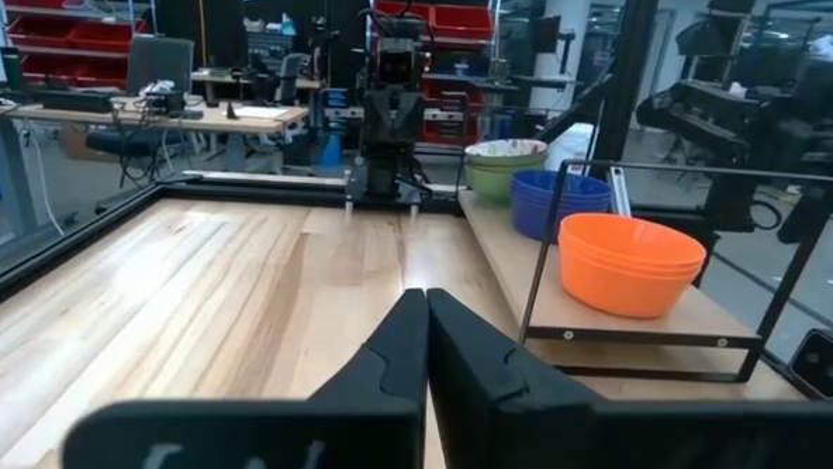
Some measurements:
How should I move, left or right, to get my gripper in line with the orange bowl seen at 633,295? -> right
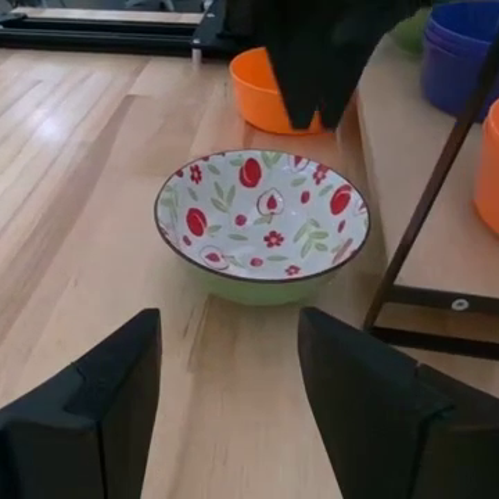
How should I move, left or right, to get my gripper in line with the orange bowl seen at 258,96? -> right
